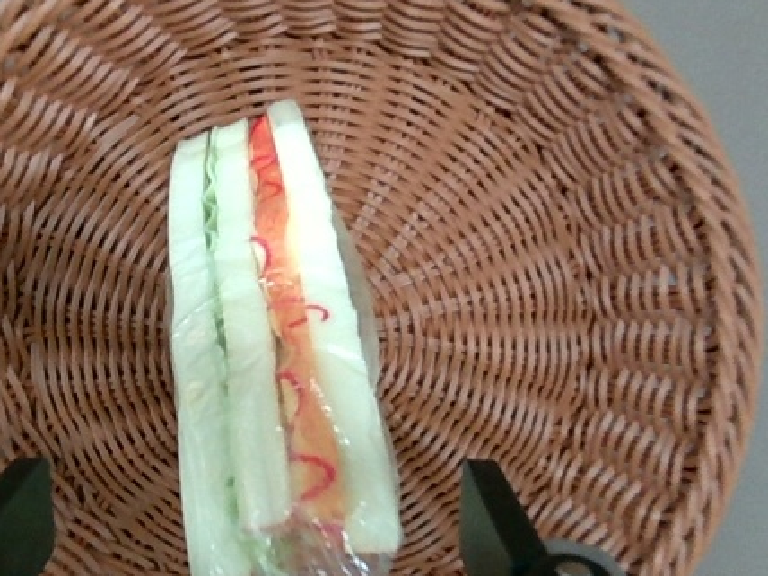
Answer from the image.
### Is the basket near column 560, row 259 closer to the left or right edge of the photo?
right

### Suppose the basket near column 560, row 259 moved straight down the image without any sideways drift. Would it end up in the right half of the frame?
yes

